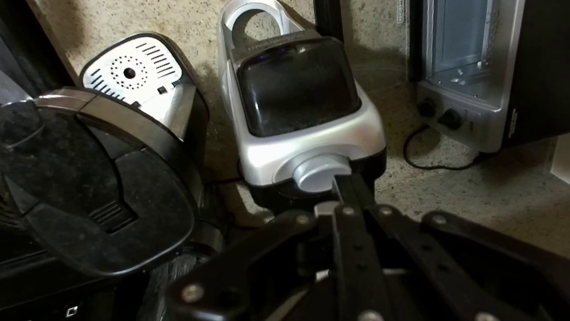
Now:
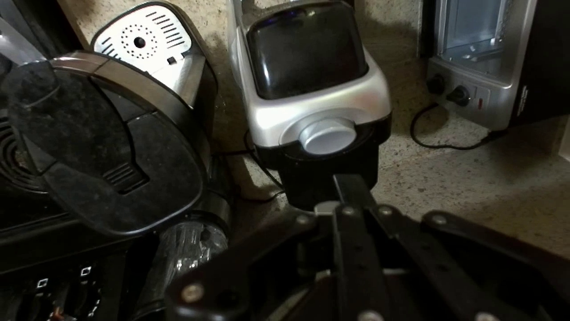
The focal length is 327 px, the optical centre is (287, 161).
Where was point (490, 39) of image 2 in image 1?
[476, 62]
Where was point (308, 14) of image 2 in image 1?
[298, 50]
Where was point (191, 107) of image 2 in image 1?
[182, 139]
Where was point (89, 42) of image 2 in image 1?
[78, 73]
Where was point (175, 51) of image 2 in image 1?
[166, 81]
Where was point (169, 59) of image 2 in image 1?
[159, 89]
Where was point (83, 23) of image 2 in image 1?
[72, 56]
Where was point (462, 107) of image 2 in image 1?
[453, 130]
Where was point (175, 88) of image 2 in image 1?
[165, 119]
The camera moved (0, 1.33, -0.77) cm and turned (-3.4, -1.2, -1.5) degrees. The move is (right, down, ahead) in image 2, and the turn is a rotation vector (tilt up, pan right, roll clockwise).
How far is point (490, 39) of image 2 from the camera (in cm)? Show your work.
Same point in image 1: (476, 62)
Lens distortion: small
Without the rotation = (476, 62) rotated by (3.4, 1.2, 1.5) degrees = (492, 44)
Shift in y = 44 - 39 = 5 px, too small to triangulate
Depth by eye ≈ 62.0 cm
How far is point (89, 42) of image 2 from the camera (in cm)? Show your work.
Same point in image 1: (78, 73)
Lens distortion: small
Without the rotation = (78, 73) rotated by (3.4, 1.2, 1.5) degrees = (86, 48)
Shift in y = 48 - 42 = 6 px, too small to triangulate
Depth by eye ≈ 55.1 cm
